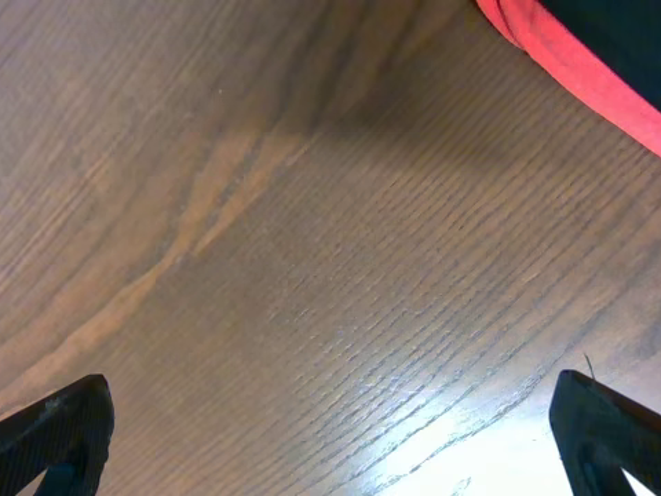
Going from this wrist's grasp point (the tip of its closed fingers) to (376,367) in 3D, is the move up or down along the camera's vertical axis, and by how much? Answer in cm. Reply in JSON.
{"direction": "down", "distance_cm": 2.8}

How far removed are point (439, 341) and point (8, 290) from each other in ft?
0.926

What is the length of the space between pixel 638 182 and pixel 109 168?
0.931ft

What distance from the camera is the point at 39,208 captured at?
0.288 meters

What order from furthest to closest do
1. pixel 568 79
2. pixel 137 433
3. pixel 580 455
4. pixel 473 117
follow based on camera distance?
pixel 137 433
pixel 473 117
pixel 568 79
pixel 580 455

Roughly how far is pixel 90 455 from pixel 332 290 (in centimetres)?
15.8

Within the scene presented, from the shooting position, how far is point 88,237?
279 millimetres

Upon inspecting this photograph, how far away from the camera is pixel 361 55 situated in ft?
0.751

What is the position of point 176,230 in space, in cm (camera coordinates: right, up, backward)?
(-9.0, 1.0, -26.1)

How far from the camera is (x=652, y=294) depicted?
0.199 meters

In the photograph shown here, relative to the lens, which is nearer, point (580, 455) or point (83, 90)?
point (580, 455)

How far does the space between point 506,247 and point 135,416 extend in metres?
0.237

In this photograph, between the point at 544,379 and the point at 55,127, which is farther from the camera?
the point at 55,127

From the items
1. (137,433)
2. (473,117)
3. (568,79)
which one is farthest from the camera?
(137,433)

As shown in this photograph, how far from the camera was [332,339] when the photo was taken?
0.239 meters

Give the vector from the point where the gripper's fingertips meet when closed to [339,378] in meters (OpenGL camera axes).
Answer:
(0.005, -0.035, -0.144)

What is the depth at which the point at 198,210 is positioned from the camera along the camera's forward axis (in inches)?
10.12

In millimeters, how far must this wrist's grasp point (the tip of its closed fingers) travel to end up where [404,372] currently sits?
143

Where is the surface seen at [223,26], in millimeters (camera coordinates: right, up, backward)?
(-60, 124, -249)

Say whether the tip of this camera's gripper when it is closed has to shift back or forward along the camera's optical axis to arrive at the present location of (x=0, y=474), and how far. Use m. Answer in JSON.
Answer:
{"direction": "back", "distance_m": 0.028}

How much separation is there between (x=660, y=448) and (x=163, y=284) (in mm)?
249

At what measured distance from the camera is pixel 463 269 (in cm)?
22.0

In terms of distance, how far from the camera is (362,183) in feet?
0.759

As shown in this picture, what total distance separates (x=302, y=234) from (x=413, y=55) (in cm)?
10.7

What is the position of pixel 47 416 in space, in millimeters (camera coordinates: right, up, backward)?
(-49, -29, -77)

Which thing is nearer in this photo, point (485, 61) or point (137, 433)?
point (485, 61)

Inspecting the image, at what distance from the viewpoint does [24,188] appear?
291 mm
